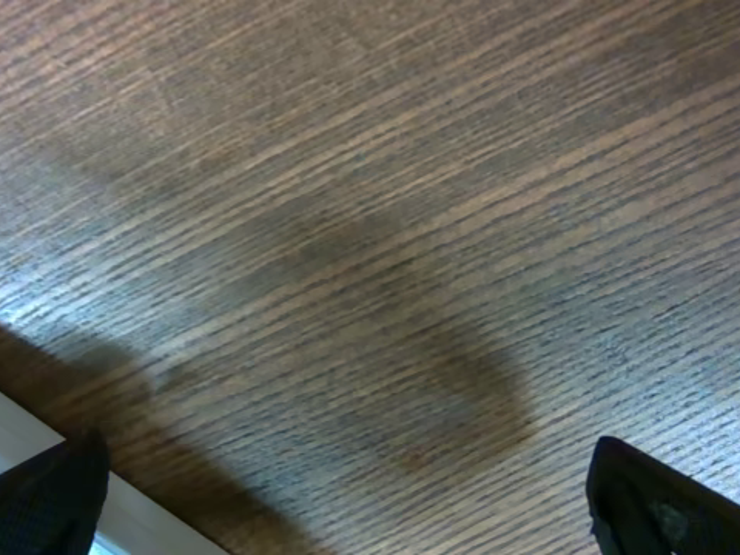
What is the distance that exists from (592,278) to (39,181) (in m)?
0.127

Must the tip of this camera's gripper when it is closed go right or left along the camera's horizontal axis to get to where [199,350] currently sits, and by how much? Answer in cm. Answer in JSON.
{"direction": "left", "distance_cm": 3.5}

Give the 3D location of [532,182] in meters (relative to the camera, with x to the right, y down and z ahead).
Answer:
(0.036, -0.021, 0.113)

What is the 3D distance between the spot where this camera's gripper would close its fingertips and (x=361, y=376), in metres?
0.023

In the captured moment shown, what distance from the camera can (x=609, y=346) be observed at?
116mm

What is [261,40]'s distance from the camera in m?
0.109

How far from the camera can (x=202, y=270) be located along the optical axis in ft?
0.365

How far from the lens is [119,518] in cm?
9.9

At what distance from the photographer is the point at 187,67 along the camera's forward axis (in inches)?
4.27

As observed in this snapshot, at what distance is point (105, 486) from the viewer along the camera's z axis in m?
0.094

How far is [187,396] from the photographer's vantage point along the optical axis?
11.3 centimetres

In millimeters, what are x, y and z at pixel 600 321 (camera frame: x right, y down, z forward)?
(52, 10, 115)

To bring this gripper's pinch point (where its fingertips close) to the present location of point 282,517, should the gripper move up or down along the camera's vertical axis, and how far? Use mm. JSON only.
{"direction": "down", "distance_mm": 21}

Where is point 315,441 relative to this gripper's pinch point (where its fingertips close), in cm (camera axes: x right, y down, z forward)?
(-0.8, 0.3, 2.0)

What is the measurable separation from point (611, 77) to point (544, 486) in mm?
93

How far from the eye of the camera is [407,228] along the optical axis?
0.369 ft

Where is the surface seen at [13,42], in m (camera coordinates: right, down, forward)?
(-0.080, -0.052, 0.107)

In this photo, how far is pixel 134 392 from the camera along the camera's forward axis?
0.112 metres

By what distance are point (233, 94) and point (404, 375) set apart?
74mm

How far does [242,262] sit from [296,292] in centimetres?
1.4

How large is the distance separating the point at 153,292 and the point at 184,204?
0.021 meters

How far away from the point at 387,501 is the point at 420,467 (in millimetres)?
11
